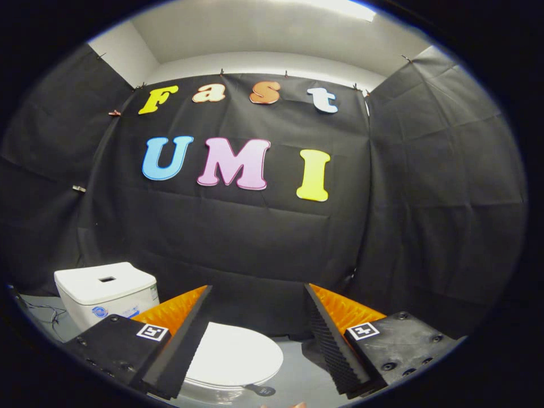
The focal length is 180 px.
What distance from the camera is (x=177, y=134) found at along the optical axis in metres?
0.979

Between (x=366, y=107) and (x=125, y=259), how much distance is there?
2.070 meters

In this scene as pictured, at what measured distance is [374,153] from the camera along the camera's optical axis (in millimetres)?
920

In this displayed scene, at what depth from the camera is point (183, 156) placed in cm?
95.7

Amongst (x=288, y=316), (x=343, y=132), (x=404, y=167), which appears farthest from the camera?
(x=343, y=132)

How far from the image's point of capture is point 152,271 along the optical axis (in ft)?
2.868

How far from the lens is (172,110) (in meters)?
1.002

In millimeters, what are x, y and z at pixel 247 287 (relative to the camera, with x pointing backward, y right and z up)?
(-879, -124, -511)

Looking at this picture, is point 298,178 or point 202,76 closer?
point 298,178

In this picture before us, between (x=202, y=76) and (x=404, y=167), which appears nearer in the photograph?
(x=404, y=167)

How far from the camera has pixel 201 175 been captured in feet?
3.092

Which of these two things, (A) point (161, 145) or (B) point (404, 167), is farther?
(A) point (161, 145)

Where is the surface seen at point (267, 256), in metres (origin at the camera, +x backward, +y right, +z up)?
(-0.897, -0.020, -0.306)

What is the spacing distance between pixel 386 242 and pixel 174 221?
1116 mm

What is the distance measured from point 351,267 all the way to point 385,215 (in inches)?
14.99

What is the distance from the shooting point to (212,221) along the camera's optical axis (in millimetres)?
912

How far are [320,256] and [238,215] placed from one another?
493 mm

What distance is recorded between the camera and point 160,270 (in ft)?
2.876

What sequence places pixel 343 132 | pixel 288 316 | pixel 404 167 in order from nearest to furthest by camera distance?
pixel 404 167 → pixel 288 316 → pixel 343 132

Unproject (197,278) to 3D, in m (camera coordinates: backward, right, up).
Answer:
(-0.879, -0.412, -0.479)

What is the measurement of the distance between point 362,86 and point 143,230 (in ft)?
6.739

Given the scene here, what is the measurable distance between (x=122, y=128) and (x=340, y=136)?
163.5cm

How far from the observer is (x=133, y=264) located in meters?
0.873
